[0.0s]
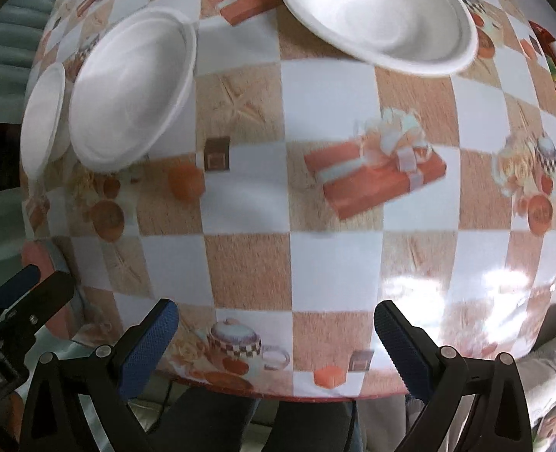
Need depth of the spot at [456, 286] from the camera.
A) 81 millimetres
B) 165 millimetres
B
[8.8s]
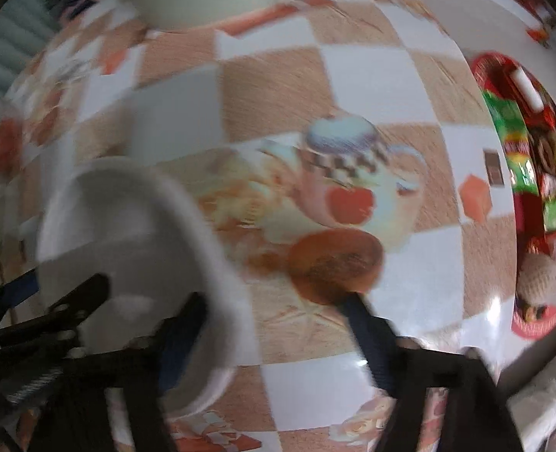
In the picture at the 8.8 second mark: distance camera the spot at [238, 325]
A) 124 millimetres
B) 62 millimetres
A
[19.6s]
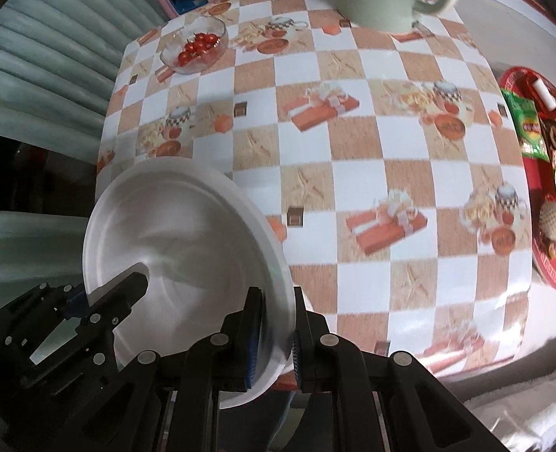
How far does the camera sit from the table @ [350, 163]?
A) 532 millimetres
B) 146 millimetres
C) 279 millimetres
C
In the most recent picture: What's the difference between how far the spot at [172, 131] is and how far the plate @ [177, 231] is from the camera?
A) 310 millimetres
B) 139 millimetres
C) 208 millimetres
C
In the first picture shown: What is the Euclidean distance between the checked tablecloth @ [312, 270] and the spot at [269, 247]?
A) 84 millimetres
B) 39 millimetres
B
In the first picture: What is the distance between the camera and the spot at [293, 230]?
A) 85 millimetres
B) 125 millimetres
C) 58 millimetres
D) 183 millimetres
D
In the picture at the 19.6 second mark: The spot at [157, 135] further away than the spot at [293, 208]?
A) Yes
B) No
A
